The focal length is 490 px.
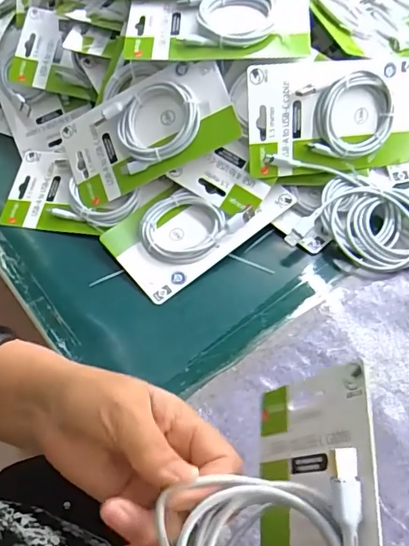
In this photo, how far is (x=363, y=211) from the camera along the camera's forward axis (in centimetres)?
48.9

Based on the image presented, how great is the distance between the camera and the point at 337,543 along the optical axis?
8.42 inches

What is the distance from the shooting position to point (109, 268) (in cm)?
47.6

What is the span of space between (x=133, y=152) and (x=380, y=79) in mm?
248

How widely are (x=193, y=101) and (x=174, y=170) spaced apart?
0.218ft

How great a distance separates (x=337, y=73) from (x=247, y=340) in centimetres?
26.2

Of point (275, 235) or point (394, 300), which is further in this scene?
point (275, 235)

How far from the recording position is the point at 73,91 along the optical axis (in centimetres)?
57.8

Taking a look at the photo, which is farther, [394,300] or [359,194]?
[359,194]

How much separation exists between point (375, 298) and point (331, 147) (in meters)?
0.154

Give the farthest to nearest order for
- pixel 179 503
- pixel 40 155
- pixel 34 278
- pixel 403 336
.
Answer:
1. pixel 40 155
2. pixel 34 278
3. pixel 403 336
4. pixel 179 503

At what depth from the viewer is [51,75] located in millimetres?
569

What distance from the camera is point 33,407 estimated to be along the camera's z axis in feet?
0.908

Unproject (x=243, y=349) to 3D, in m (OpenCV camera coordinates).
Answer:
(0.034, 0.067, 0.423)

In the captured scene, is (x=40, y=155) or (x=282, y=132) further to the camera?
(x=40, y=155)

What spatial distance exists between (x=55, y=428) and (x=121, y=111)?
13.30 inches

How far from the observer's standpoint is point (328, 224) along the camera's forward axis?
47.8 centimetres

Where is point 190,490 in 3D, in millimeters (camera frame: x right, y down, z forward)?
(-7, 101, 221)

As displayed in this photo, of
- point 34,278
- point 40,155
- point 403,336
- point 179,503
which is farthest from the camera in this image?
point 40,155

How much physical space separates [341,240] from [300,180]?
0.076 metres

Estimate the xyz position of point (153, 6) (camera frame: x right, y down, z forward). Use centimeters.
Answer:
(-5.2, -27.1, 51.3)

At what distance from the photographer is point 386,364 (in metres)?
0.408

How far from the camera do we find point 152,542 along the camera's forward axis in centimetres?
22.2
